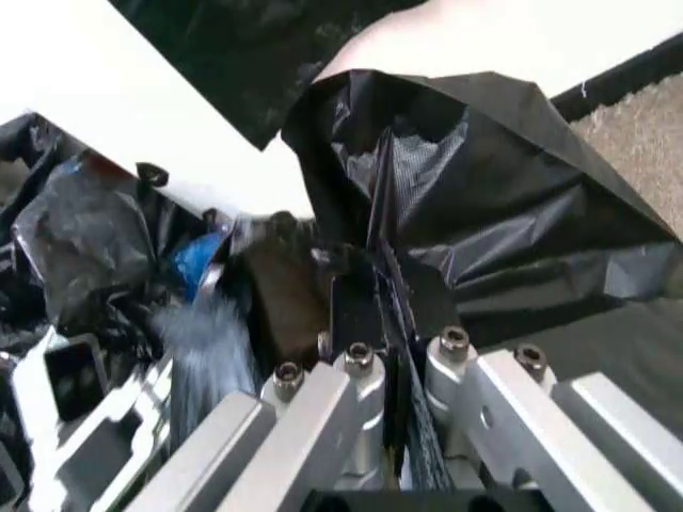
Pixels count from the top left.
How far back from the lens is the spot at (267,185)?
0.740 m
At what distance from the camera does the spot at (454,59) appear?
0.490 m
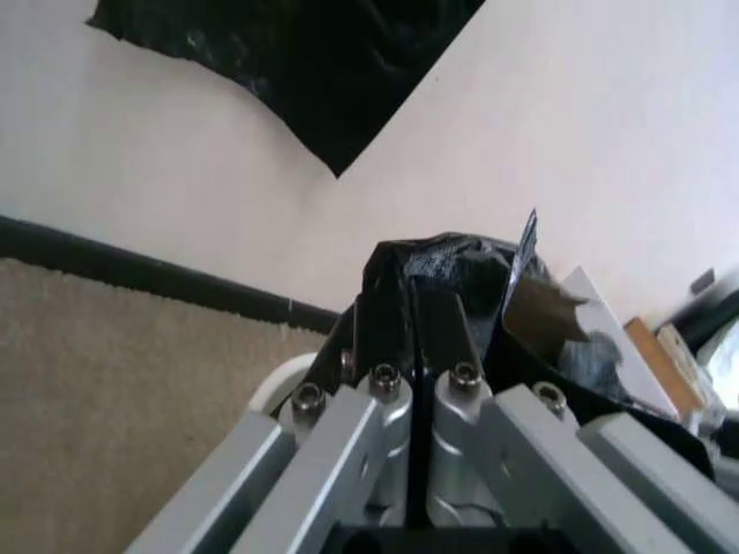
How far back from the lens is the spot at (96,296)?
0.512 m
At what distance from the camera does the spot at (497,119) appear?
0.617 m
